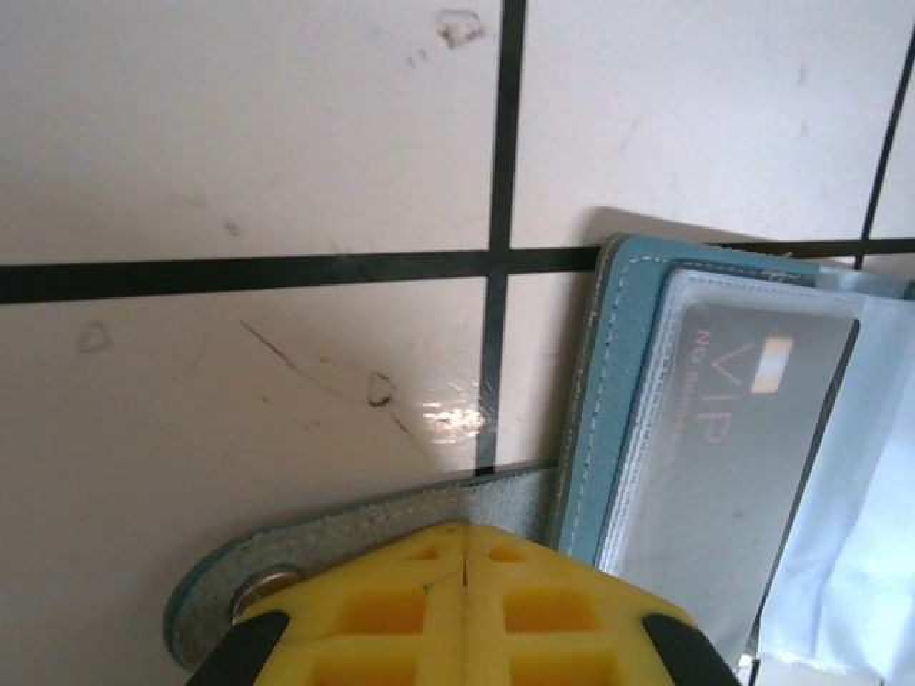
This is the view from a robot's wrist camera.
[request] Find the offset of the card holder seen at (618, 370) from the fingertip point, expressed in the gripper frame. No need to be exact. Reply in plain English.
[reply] You'd move 0.02m right, 0.03m up and 0.01m forward.
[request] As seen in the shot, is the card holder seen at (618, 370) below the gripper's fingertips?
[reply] No.
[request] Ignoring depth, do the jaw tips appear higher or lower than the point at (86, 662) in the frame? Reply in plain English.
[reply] The jaw tips are higher in the frame.
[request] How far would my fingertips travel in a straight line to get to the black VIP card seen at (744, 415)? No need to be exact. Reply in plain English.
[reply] 0.06m.
